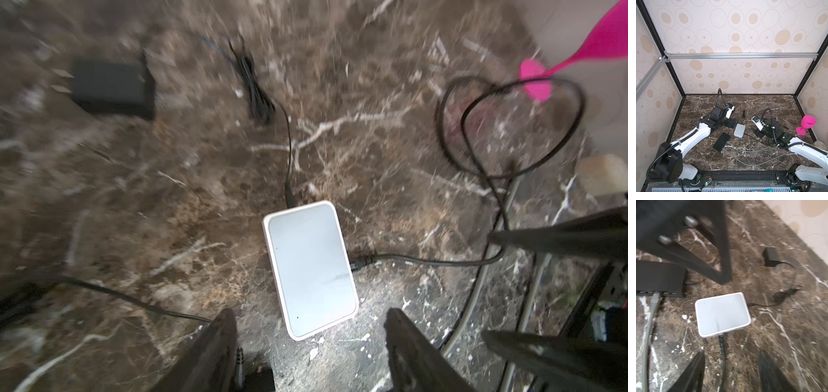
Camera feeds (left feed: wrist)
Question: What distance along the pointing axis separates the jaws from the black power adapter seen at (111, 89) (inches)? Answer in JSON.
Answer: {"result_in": 5.2}

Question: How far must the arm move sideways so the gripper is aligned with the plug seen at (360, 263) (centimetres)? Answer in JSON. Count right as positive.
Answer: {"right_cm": 5.4}

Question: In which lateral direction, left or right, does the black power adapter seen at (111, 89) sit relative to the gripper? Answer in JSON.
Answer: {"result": "left"}

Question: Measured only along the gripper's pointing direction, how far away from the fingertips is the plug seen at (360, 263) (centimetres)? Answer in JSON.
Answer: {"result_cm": 11.1}

